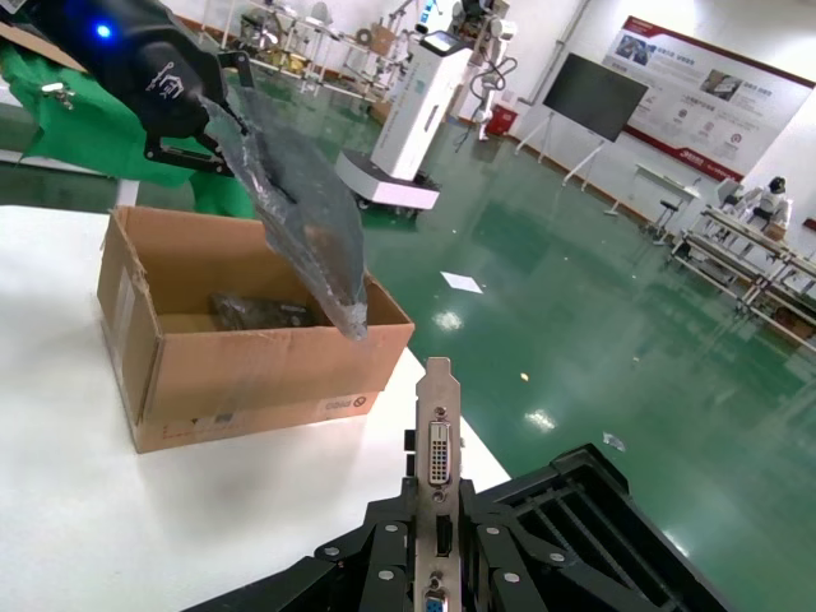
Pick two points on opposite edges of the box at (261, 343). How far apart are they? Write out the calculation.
Actual span: about 28.6 cm
Edge pixels: (240, 219), (276, 427)
Apparent span = sqrt((276 - 240)^2 + (427 - 219)^2) = 211 px
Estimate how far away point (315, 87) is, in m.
5.608
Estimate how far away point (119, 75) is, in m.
0.349
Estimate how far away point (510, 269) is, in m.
3.572
